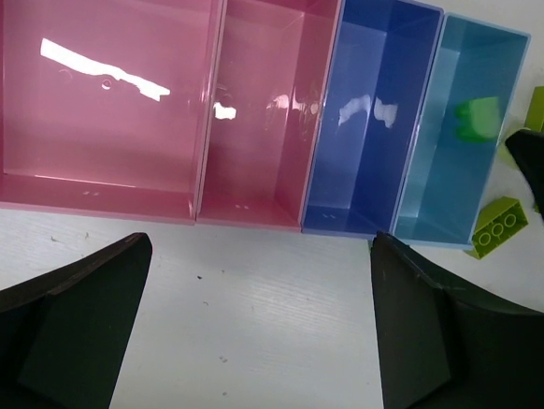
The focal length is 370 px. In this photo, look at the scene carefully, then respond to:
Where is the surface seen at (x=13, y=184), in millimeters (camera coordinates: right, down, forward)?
(-181, -14, 250)

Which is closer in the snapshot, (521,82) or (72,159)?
(72,159)

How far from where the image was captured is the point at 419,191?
35.9 centimetres

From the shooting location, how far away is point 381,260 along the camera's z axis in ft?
0.431

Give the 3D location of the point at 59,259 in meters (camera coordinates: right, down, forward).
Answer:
(-0.177, 0.046, 0.299)

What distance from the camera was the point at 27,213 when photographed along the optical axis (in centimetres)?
28.5

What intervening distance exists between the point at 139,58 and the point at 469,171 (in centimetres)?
28.0

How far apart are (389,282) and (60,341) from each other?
0.321 ft

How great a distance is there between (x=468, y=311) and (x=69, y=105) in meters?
0.293

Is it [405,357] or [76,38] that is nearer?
[405,357]

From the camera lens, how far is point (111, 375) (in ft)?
0.385

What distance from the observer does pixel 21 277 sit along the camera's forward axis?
0.970 ft

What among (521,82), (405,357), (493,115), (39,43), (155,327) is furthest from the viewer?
(521,82)

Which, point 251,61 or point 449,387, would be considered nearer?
point 449,387

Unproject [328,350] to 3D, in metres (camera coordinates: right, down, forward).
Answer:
(0.059, 0.152, 0.385)

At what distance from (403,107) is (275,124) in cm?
10.2

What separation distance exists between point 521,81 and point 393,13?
0.179 metres

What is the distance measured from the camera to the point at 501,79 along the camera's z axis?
0.287m

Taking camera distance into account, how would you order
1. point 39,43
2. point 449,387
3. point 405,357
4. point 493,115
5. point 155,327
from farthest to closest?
point 155,327 → point 493,115 → point 39,43 → point 405,357 → point 449,387

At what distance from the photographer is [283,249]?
344 millimetres

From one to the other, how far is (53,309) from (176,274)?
0.244 metres

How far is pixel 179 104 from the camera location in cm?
29.0

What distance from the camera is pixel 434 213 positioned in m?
0.345
